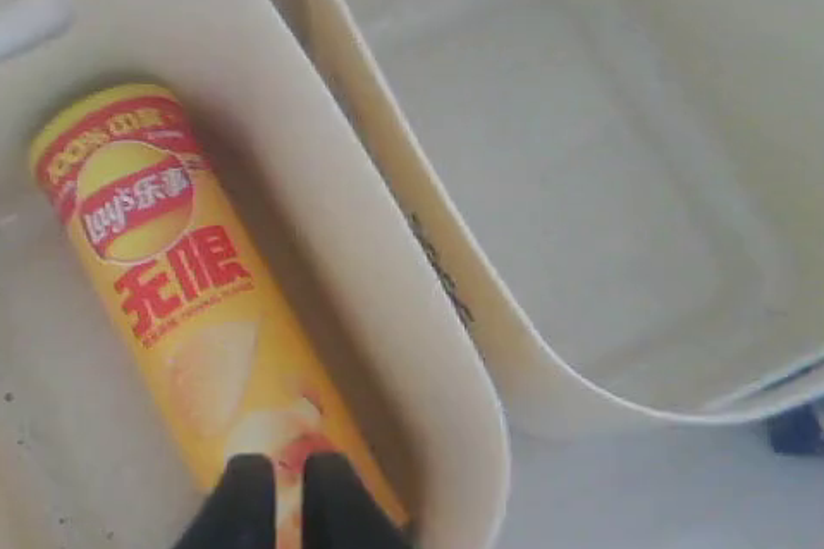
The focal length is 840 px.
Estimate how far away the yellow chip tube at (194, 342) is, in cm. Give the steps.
True size: about 6.2 cm
Edges: (141, 371), (283, 294)
Size in the image = sqrt((283 - 141)^2 + (371 - 294)^2) = 162 px
Depth = focal length * true size / size in the image = 840 * 6.2 / 162 = 32.1 cm
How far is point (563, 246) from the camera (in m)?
0.399
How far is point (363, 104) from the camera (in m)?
0.277
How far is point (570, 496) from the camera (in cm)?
37.7
